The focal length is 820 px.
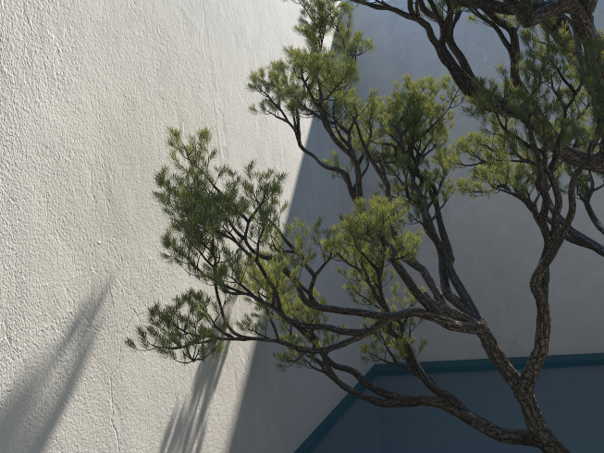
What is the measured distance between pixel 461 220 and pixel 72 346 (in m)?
4.13

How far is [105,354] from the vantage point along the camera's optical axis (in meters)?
2.57

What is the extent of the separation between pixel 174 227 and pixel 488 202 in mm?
3951

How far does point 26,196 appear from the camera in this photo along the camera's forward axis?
2.26 m

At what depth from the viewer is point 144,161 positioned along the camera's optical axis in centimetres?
293

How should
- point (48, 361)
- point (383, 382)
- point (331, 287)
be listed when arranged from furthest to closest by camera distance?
point (383, 382), point (331, 287), point (48, 361)

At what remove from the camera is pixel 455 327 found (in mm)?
2999

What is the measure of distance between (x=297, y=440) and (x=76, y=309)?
85.1 inches

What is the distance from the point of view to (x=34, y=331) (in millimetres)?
2238

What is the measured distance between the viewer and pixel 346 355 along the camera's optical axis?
5.47m

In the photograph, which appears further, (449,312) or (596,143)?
(449,312)

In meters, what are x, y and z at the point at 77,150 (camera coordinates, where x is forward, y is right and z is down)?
(2.52, -0.68, -0.23)

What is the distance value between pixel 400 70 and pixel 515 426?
289cm

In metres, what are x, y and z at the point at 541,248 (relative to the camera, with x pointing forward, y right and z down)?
(5.91, 1.76, 0.16)

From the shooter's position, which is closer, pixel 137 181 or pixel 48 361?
pixel 48 361

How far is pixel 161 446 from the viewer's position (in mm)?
2861

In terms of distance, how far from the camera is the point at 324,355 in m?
3.39

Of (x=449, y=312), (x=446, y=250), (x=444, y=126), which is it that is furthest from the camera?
(x=444, y=126)

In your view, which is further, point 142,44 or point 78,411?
point 142,44

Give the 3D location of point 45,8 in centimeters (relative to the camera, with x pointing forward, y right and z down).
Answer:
(243, -74, -63)

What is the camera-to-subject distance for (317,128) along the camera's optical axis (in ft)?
17.3

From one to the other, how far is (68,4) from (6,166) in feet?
2.10

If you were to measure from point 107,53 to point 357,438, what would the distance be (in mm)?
2661
